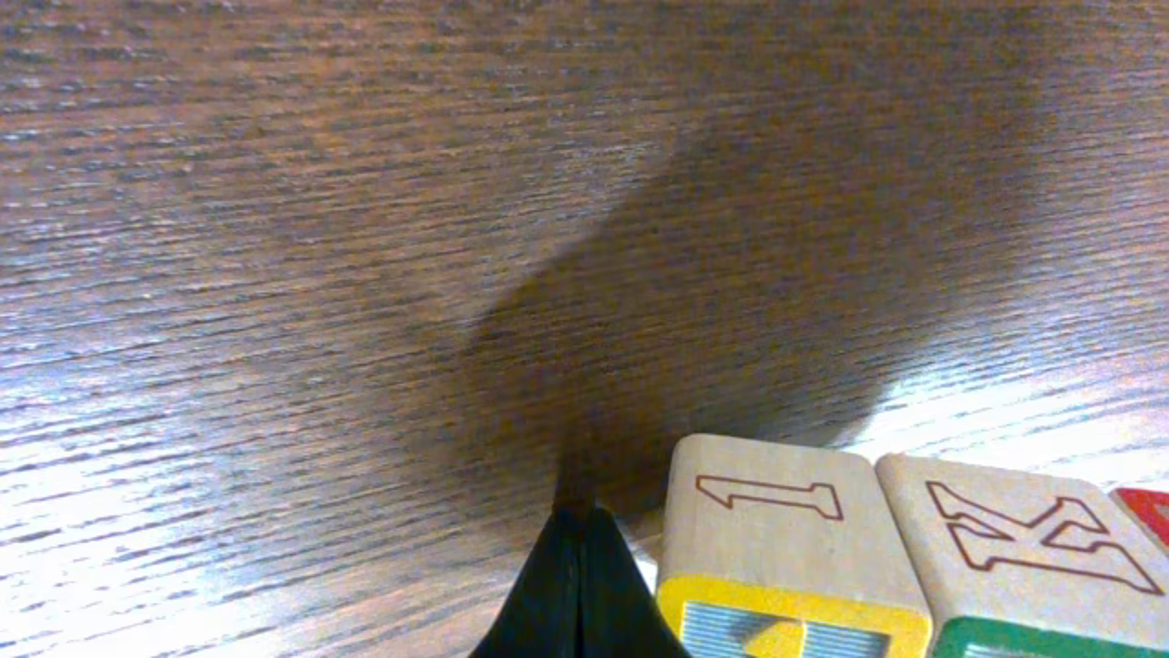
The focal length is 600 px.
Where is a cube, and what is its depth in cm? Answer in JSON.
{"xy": [786, 573], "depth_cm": 7.3}
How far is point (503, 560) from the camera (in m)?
0.096
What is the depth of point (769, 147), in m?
0.083
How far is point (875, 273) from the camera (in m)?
0.096
